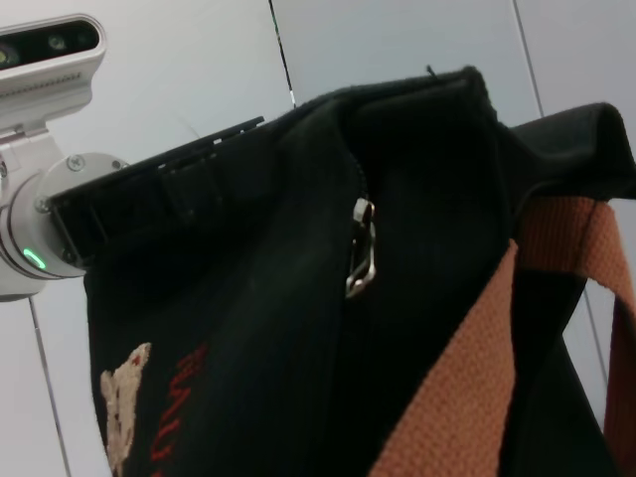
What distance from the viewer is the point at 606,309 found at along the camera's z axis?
1.788 ft

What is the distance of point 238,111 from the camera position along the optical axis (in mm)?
767

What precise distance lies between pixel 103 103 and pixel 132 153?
0.065 m

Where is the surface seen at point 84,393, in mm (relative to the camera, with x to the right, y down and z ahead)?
(-270, 172, 684)

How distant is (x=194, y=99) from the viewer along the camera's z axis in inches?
29.31

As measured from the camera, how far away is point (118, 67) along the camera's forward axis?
2.342 ft

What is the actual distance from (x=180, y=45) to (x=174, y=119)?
0.095 meters

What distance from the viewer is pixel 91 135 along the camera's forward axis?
2.282 ft

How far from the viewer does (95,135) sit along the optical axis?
27.46 inches

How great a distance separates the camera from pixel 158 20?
73.8 centimetres

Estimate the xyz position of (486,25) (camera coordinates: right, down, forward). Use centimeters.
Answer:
(15.4, -20.5, 57.9)

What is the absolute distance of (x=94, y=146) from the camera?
69.5 centimetres

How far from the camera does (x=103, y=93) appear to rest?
70.5cm

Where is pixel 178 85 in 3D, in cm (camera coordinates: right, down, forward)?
(-17.9, -18.8, 73.9)

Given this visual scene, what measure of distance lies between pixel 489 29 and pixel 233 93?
0.333m

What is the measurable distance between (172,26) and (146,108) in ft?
0.364
